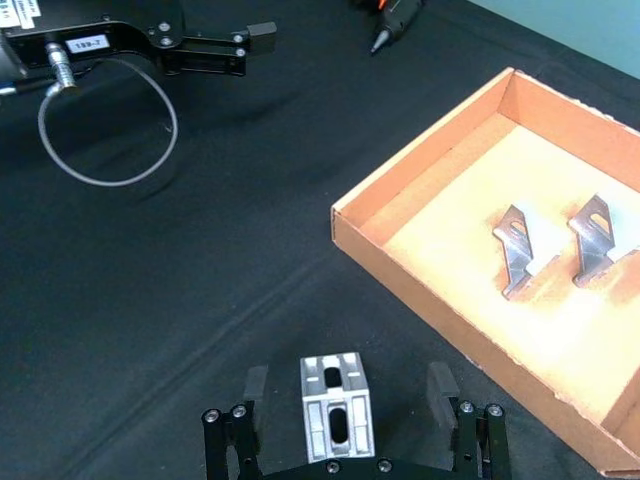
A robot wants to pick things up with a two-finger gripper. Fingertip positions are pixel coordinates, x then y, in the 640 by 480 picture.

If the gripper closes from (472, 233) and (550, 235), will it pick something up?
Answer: Yes

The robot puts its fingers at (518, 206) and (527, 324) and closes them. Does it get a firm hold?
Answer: Yes

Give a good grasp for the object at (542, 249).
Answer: [[491, 255], [559, 261]]

